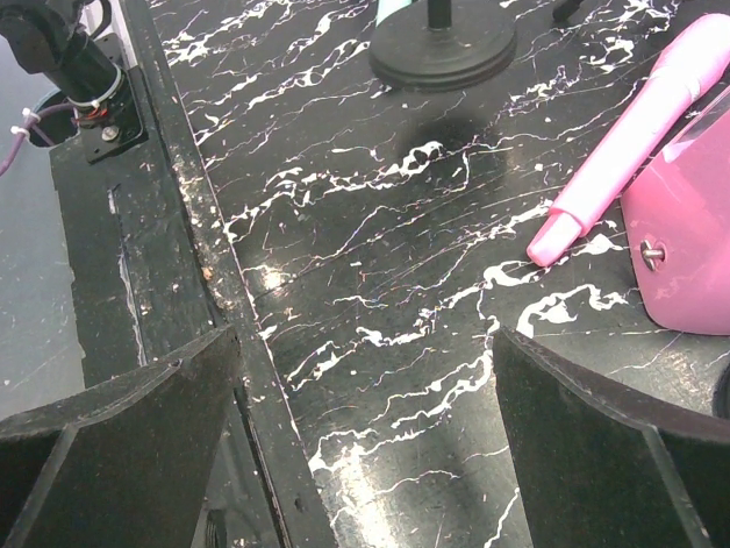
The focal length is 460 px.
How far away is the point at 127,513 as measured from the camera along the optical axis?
3.25 inches

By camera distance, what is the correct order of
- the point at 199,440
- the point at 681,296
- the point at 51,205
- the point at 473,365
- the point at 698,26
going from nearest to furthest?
1. the point at 199,440
2. the point at 681,296
3. the point at 473,365
4. the point at 698,26
5. the point at 51,205

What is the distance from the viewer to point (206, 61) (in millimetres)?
512

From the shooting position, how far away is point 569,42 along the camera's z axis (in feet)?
1.343

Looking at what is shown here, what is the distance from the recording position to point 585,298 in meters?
0.313

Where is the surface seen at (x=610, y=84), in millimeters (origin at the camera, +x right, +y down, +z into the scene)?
(208, -160, 381)

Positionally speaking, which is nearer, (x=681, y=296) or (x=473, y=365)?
(x=681, y=296)

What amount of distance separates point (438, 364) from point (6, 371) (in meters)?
0.375

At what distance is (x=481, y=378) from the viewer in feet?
1.007

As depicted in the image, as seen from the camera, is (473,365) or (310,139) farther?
(310,139)

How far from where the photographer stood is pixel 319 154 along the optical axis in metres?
0.419

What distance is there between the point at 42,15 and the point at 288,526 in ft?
1.576

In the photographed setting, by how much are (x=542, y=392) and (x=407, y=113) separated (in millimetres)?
357

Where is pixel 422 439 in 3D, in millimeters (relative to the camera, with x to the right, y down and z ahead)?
(38, 109, 300)

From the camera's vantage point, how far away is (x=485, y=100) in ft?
1.322

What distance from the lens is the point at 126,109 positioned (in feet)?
1.648

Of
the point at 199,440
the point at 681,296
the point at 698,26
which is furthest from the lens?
the point at 698,26

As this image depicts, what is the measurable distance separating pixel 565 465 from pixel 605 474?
0.016m

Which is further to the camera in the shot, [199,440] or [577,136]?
[577,136]

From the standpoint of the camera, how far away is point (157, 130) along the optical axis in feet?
1.596

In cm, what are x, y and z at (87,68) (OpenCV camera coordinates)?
(-28.9, -21.5, 47.4)

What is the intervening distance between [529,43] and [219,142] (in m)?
0.311

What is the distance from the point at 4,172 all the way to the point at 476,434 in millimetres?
568
